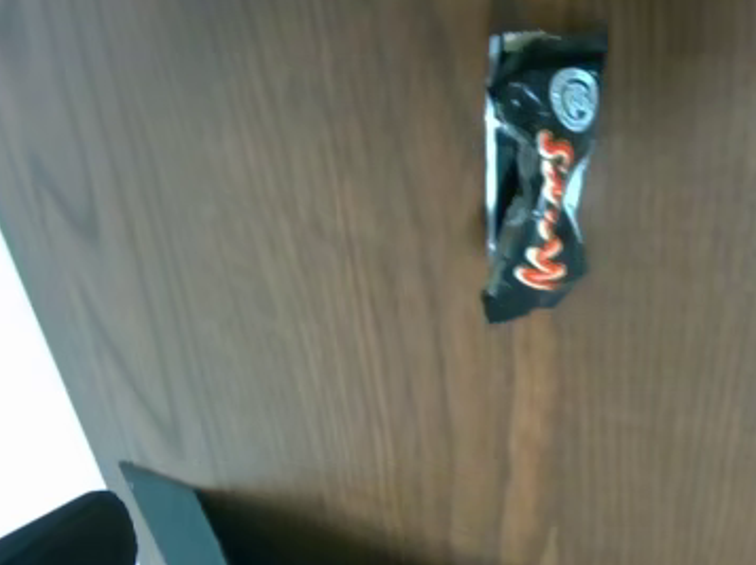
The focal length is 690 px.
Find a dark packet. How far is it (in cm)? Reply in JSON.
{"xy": [545, 64], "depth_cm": 17.0}
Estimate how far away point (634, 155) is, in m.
0.189
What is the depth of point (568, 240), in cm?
19.7
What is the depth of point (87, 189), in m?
0.327
